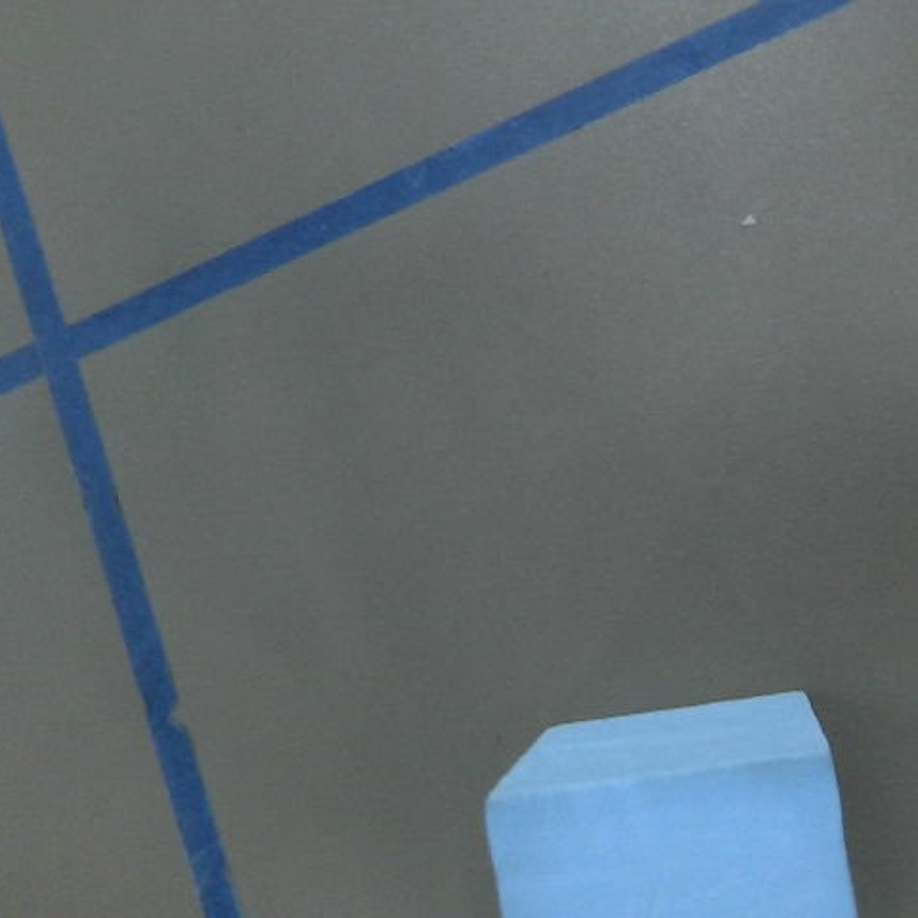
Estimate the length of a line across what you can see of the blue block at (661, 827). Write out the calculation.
Actual size ≈ 5.6 cm
Edges: (492, 851), (839, 802)
Apparent size = √((839 − 492)² + (851 − 802)²) = 350 px
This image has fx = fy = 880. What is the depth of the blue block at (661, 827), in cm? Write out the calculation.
Depth = focal length × actual size / apparent size = 880 × 5.6 / 350 = 14.1 cm
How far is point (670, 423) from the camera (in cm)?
20.8
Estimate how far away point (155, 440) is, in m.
0.23
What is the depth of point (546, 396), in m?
0.21
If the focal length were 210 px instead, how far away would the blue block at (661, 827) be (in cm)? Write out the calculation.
Depth = focal length × actual size / apparent size = 210 × 5.6 / 350 = 3.4 cm
